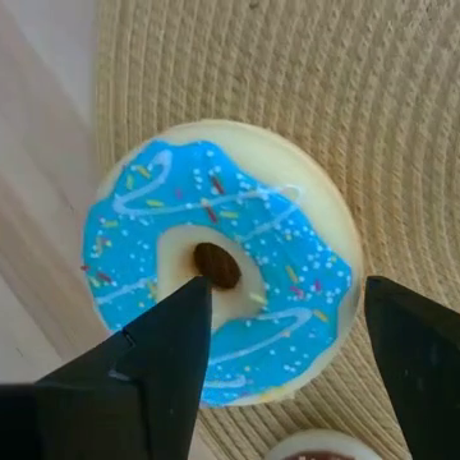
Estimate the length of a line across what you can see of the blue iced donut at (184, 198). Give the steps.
Physical size ≈ 7.5 cm
Opposite edges: (115, 170), (338, 343)
Size in pixels = √((338 - 115)² + (343 - 170)²) = 282 px
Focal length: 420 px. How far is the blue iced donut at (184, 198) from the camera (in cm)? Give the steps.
Depth = focal length · physical size / size in pixels = 420 · 7.5 / 282 = 11.2 cm
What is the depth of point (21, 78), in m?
0.146
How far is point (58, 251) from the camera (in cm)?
16.0
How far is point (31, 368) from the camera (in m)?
0.181
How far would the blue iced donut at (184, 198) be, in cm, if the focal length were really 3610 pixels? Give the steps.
Depth = focal length · physical size / size in pixels = 3610 · 7.5 / 282 = 96.0 cm
